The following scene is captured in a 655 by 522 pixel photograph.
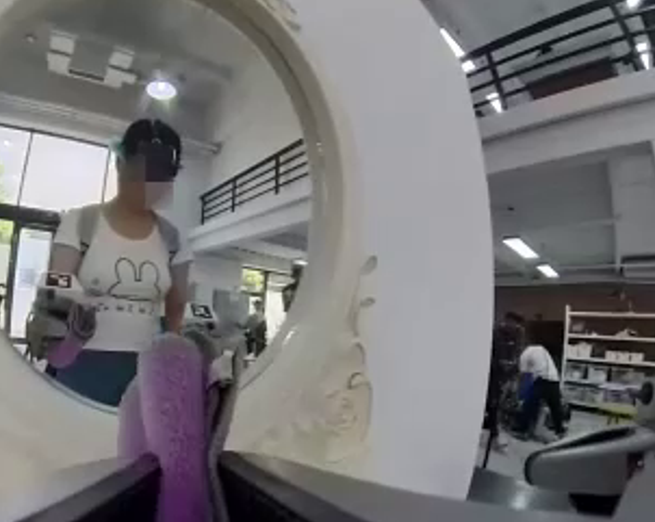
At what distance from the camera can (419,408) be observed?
27.61 inches

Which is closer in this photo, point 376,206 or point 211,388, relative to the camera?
point 211,388

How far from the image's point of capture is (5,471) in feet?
0.501

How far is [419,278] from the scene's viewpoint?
2.342 feet

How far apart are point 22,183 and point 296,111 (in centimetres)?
39.4

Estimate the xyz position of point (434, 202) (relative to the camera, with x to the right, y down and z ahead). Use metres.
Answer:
(0.247, -0.132, 0.794)

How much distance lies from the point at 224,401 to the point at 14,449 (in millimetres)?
256

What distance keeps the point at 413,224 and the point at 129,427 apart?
0.677 metres

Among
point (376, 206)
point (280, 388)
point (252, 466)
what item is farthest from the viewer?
point (376, 206)

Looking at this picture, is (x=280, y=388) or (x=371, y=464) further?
(x=371, y=464)

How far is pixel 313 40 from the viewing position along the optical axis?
0.486 meters

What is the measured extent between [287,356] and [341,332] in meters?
0.098

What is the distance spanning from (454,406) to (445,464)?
0.157m

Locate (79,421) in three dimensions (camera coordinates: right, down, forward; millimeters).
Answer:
(-202, 143, 203)

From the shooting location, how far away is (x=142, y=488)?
6.9 cm

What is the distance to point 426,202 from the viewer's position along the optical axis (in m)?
0.759

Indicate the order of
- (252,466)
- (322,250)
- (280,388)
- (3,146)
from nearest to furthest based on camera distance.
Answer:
(252,466), (3,146), (280,388), (322,250)

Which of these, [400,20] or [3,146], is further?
[400,20]

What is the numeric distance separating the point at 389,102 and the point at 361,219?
0.342 m

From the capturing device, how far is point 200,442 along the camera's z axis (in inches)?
3.50

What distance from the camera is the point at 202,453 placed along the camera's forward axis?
0.287ft

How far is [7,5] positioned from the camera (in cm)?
17.0

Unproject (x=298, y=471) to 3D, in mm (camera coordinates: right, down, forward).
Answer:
(-4, 61, 87)
